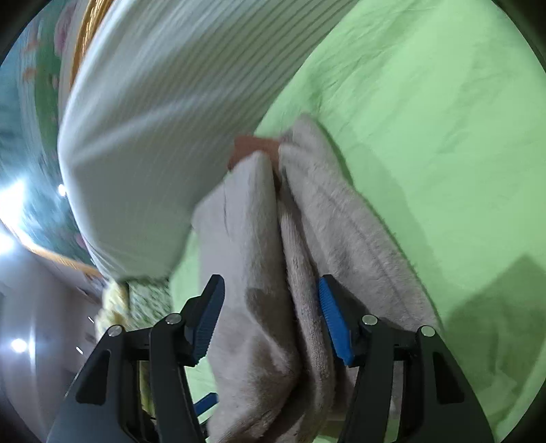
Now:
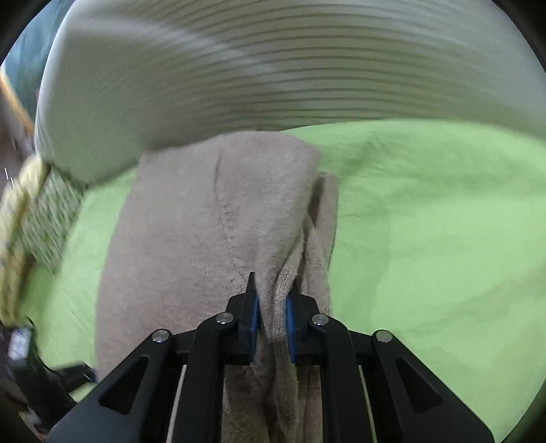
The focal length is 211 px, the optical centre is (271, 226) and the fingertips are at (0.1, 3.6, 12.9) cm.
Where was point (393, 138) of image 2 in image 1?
[321, 59]
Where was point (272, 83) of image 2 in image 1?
[228, 98]
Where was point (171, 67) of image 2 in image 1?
[163, 137]
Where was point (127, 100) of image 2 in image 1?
[151, 183]
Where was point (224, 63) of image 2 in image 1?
[190, 111]
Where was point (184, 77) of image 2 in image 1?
[176, 137]
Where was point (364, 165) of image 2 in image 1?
[323, 91]
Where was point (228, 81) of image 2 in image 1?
[203, 118]
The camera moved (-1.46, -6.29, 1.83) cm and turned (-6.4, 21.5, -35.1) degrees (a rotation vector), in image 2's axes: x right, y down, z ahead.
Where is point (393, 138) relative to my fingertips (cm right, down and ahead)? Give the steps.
In image 1: (321, 59)
Lens distortion: too large to triangulate
Depth by eye: about 13.7 cm
Right of the camera: about 9.8 cm
Down from the camera: about -7.0 cm
From the fingertips = (right, down, depth) - fingertips = (9.8, -7.0, 13.7) - (0.1, 3.6, 12.9) = (9.7, -10.6, 0.8) cm
Is that point where the fingertips would close? no
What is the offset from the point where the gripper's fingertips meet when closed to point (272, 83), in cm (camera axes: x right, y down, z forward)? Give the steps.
In image 1: (228, 98)
Lens distortion: too large to triangulate
Depth by eye: about 15.0 cm
Right of the camera: about 0.1 cm
Down from the camera: about -12.2 cm
From the fingertips = (right, down, depth) - fingertips = (0.1, -12.2, 15.0) - (0.1, 3.6, 12.9) = (0.0, -15.8, 2.1) cm
Is that point where the fingertips would close? no
